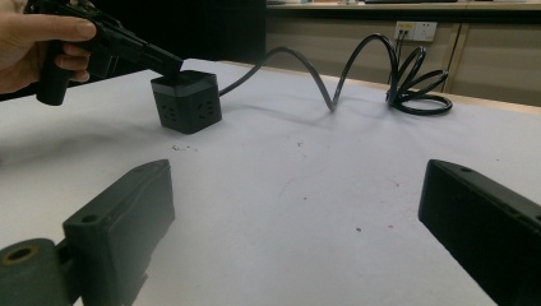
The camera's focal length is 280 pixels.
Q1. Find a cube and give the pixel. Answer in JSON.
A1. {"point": [188, 101]}

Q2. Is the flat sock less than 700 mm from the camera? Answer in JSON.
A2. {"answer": null}

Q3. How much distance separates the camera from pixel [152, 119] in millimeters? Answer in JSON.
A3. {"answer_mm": 357}

